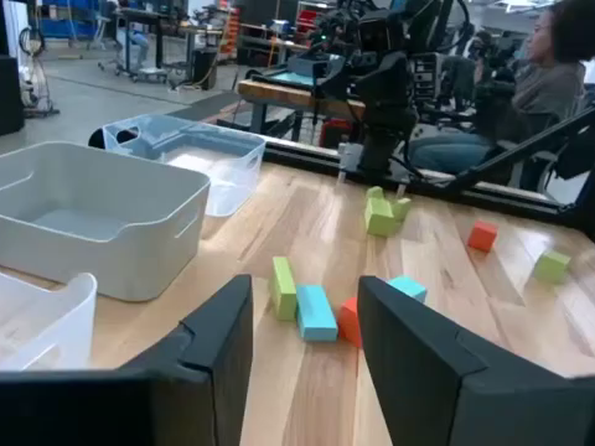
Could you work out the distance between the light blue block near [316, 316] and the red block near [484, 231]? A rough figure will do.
33 cm
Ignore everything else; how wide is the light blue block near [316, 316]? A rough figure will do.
3 cm
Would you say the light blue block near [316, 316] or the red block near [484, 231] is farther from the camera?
the red block
